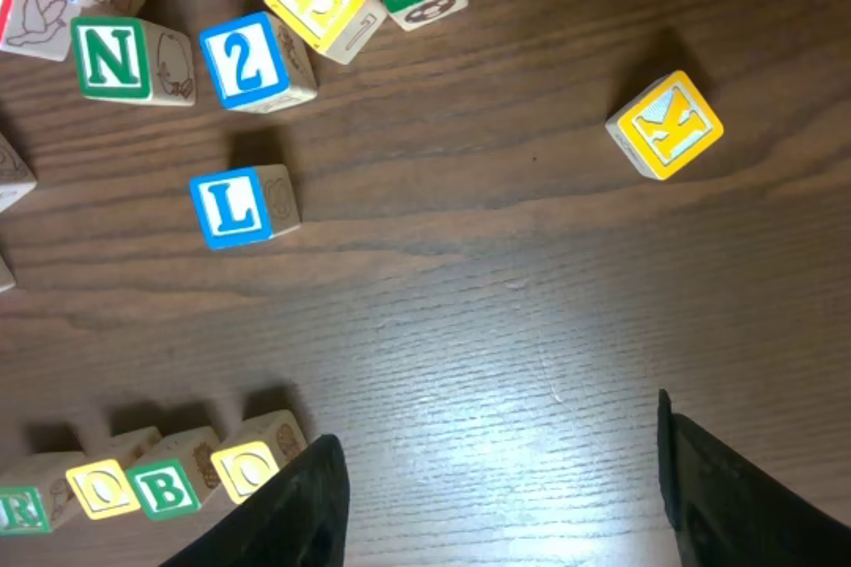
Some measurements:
If I'm looking through this camera, how far away is the yellow block at pixel (100, 481)? No need to be exact. -> around 0.25 metres
Need to align with the yellow block at pixel (100, 481): what's my horizontal and vertical correction? No need to be exact. -> 0.19 metres to the left, then 0.12 metres down
